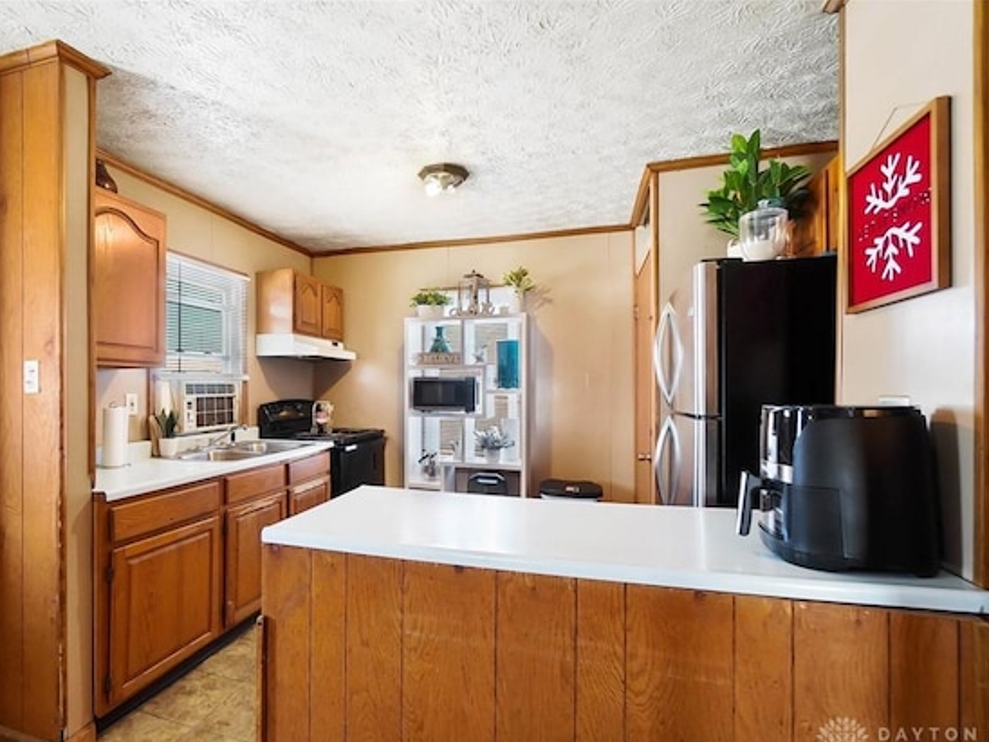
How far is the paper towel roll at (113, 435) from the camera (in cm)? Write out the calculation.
Edge pixels: (116, 404), (114, 467)
Real span: about 29.7 cm
Apparent span = sqrt((116 - 114)^2 + (467 - 404)^2) = 63 px
Focal length: about 490 px
Depth = focal length * real span / apparent span = 490 * 29.7 / 63 = 231.0 cm
